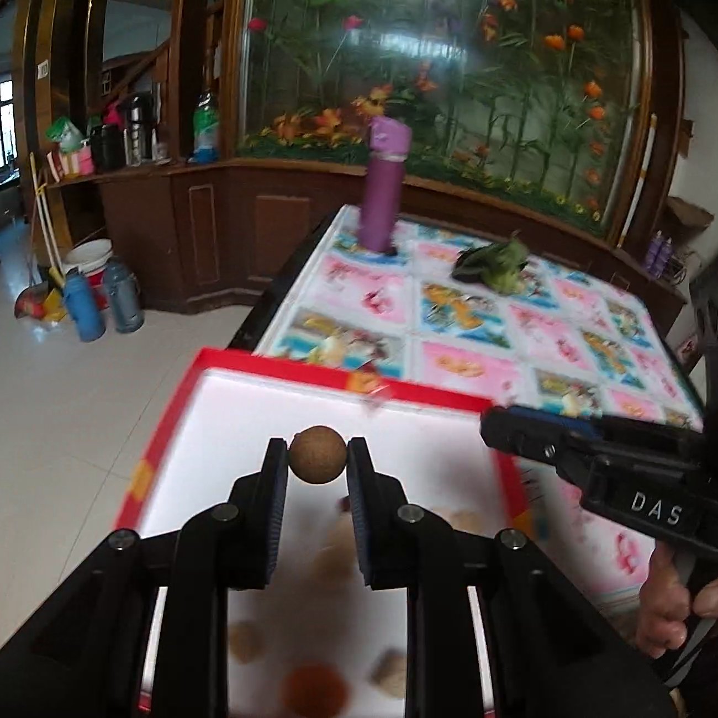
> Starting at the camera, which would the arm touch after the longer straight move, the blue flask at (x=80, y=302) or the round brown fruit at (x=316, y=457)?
the blue flask
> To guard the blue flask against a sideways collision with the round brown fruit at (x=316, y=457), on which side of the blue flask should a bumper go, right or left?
right
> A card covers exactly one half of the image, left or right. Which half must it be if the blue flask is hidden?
left
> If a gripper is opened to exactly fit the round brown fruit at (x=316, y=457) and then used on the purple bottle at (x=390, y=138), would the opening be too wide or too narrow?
too narrow
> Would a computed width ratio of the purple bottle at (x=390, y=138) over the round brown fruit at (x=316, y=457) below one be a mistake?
yes
